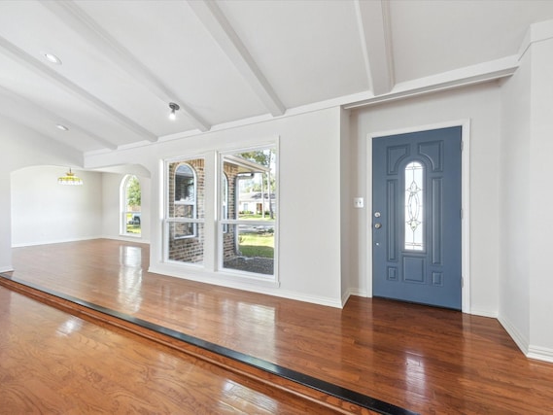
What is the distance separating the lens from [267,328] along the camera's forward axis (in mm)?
2421

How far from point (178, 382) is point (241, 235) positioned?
217 cm

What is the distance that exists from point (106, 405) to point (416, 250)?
10.4 ft

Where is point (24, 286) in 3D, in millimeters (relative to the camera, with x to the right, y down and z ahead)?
(-3661, 1145, 3553)

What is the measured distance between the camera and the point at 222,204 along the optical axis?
152 inches

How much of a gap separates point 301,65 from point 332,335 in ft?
8.64

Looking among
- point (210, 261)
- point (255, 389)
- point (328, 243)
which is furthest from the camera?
point (210, 261)

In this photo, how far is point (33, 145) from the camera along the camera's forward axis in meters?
4.67

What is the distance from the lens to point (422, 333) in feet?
7.62

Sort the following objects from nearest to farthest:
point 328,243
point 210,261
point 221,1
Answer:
point 221,1
point 328,243
point 210,261

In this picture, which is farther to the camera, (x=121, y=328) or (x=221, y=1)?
(x=121, y=328)

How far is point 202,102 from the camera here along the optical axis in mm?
3239

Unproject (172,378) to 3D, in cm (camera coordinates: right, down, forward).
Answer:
(-74, 122, 175)

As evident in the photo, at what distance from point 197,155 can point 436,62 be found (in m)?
3.25

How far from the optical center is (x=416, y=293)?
3.00 m

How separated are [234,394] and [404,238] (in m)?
2.48

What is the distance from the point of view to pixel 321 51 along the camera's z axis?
233cm

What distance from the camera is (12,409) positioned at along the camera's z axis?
1.49 metres

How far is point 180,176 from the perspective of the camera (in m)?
4.39

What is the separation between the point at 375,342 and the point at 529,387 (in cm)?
95

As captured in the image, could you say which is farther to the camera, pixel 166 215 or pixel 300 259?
pixel 166 215

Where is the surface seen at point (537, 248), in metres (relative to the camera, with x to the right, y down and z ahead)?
(2.02, 0.32, 1.95)

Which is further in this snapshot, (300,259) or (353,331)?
(300,259)
